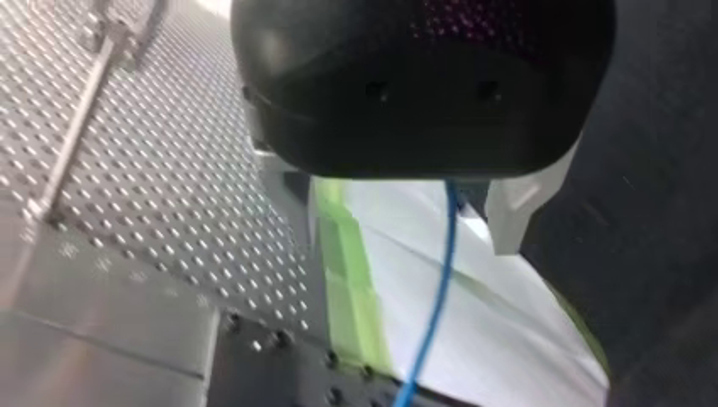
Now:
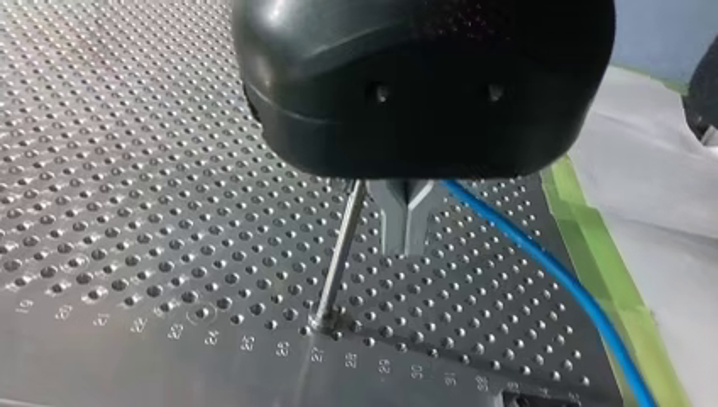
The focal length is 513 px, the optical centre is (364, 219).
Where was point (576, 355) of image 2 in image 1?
[302, 305]
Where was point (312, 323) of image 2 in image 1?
[35, 209]
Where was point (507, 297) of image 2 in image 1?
[253, 250]
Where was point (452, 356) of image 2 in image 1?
[179, 274]
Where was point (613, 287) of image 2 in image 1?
[351, 271]
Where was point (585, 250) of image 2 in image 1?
[336, 241]
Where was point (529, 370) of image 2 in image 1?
[254, 305]
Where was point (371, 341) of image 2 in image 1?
[97, 242]
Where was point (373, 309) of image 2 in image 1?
[109, 219]
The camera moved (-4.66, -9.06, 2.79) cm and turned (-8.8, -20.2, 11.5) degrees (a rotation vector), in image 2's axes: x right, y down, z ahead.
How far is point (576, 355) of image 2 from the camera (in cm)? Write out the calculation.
In image 1: (302, 305)
Lens distortion: small
Corrected for the turn = (302, 305) rotated by (8.8, 20.2, -11.5) degrees = (495, 218)
Disparity in y = 218 - 355 = -137 px
Pixels from centre = 218 - 219 = -1 px
Depth = (focal length * move down - pixels from centre * move ahead) / disparity = (513 * (-9.06) - (-1) * 2.79) / (-137) = (-4647.78 - (-2.79)) / (-137) = -4644.99 / (-137) = 33.9 cm
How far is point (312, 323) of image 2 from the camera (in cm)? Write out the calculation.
In image 1: (35, 209)
Lens distortion: small
Corrected for the turn = (35, 209) rotated by (8.8, 20.2, -11.5) degrees = (245, 177)
Disparity in y = 177 - 323 = -146 px
Pixels from centre = 177 - 219 = -42 px
Depth = (focal length * move down - pixels from centre * move ahead) / disparity = (513 * (-9.06) - (-42) * 2.79) / (-146) = (-4647.78 - (-117.18)) / (-146) = -4530.6 / (-146) = 31.0 cm
